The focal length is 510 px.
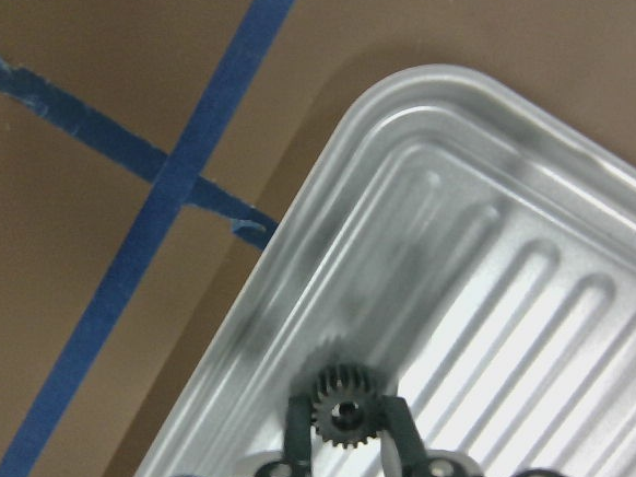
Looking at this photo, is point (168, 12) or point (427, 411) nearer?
point (168, 12)

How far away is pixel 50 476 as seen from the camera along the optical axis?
0.163m

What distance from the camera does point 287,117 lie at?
0.144 meters

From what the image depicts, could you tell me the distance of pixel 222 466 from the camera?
0.161 meters

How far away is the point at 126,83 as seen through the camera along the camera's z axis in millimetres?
141

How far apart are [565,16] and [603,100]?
2.5 cm

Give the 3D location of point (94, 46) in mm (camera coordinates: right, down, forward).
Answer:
(-62, -53, 140)

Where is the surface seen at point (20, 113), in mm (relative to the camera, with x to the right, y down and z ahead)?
(-84, -35, 142)

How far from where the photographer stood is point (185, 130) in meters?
0.144

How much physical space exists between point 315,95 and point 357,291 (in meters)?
0.058

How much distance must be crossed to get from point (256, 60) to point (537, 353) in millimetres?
120

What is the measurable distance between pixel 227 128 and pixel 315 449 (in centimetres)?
8.9

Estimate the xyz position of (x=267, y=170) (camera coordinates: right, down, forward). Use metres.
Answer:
(-0.015, -0.020, 0.146)

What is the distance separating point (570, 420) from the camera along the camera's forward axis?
160 mm

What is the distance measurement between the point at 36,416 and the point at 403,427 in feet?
0.378

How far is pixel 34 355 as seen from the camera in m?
0.155

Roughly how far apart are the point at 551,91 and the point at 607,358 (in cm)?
8.2

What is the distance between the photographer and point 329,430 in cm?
14.2

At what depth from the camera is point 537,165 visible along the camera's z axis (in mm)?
145
